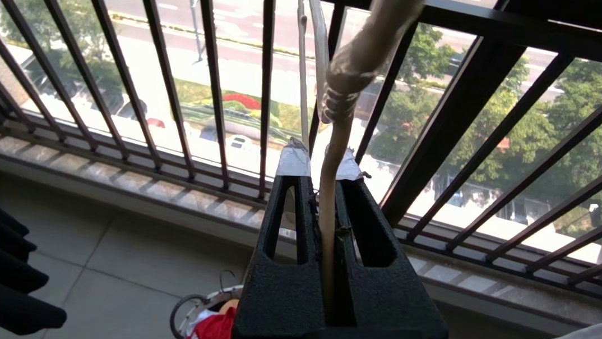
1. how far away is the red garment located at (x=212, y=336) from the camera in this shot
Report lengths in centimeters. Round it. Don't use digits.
ninety centimetres
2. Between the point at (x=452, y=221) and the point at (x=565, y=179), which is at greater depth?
the point at (x=452, y=221)
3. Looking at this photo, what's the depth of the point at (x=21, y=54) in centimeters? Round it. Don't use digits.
ninety-nine centimetres
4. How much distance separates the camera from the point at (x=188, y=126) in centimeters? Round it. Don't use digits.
one hundred six centimetres
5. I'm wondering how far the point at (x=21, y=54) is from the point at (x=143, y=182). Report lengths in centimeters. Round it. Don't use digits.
fifty-two centimetres
